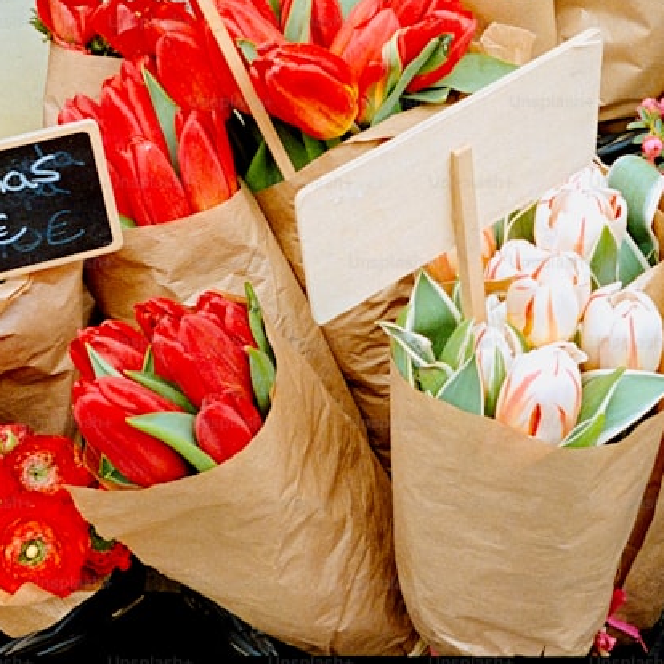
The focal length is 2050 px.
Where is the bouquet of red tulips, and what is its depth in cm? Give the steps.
Position in the image: (241, 472)
Edge pixels: (116, 321), (388, 651)
Apparent size = √((388 - 116)² + (651 - 321)²) = 428 px
Actual size ≈ 17.8 cm
Depth = focal length · actual size / apparent size = 2050 · 17.8 / 428 = 85.3 cm
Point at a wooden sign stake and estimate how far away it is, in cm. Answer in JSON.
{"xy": [226, 47], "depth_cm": 93.4}
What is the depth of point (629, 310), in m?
0.860
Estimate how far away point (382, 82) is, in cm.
95.9
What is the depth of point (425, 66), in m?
0.965
